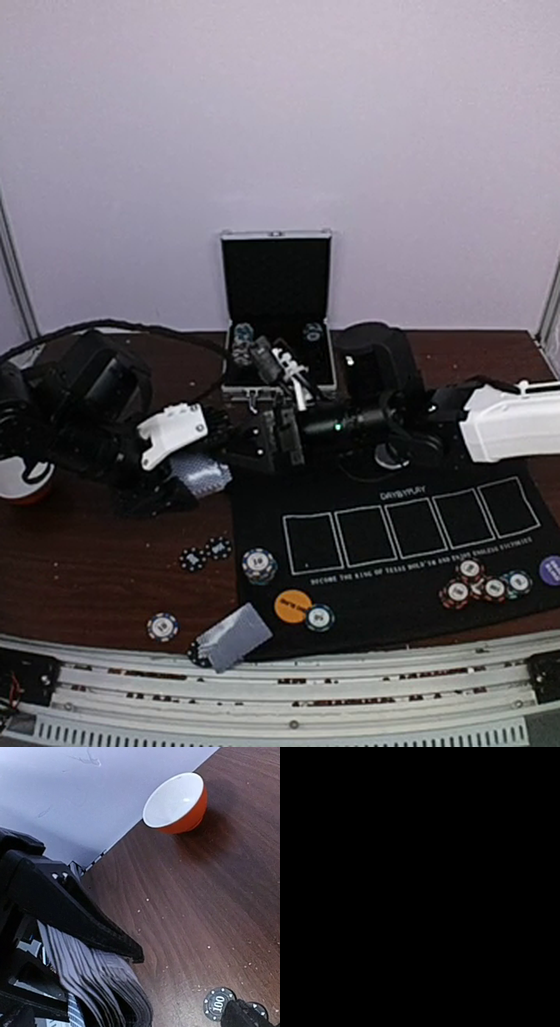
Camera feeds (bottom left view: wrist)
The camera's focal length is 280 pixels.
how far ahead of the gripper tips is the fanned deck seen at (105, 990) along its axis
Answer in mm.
15 millimetres
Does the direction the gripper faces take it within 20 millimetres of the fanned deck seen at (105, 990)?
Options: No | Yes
Yes
